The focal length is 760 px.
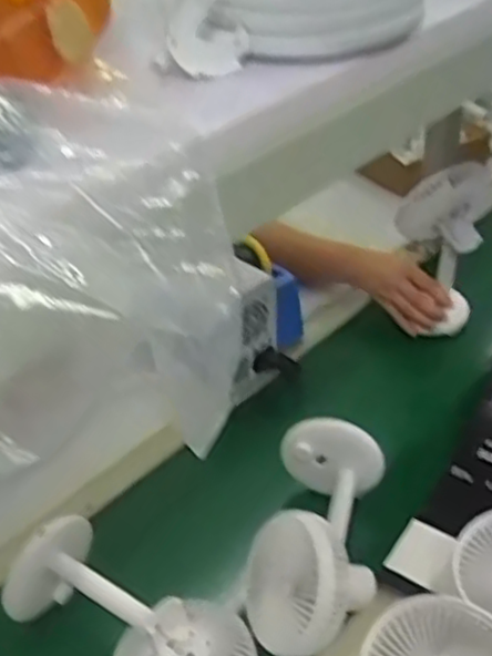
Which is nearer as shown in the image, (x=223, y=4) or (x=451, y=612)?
(x=223, y=4)

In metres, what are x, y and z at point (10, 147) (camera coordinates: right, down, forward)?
(-0.095, -0.072, 0.321)

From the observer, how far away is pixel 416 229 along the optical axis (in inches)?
40.09

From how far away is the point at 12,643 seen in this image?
83.4 cm

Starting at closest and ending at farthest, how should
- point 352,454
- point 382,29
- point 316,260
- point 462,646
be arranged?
point 382,29, point 462,646, point 352,454, point 316,260

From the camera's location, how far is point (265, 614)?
27.67 inches

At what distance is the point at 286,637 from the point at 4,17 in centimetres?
54.9

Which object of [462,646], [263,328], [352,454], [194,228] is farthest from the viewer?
[263,328]

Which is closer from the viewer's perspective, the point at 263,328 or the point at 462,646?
the point at 462,646

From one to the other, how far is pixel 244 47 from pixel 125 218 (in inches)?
6.11

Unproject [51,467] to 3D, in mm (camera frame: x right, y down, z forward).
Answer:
(-210, 151, 820)

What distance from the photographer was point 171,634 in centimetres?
67.7

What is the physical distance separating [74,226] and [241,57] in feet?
0.551

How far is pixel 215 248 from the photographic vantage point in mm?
328

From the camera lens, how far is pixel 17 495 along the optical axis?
81.2 centimetres

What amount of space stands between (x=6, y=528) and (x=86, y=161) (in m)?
0.594

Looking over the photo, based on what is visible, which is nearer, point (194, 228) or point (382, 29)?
point (194, 228)

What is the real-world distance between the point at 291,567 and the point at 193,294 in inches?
17.60

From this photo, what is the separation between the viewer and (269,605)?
70.1cm

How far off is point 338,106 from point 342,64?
0.083ft

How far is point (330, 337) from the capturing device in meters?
1.112

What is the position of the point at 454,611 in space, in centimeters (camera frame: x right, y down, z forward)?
(17.2, 23.3, 59.9)

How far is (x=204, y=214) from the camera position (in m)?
0.328
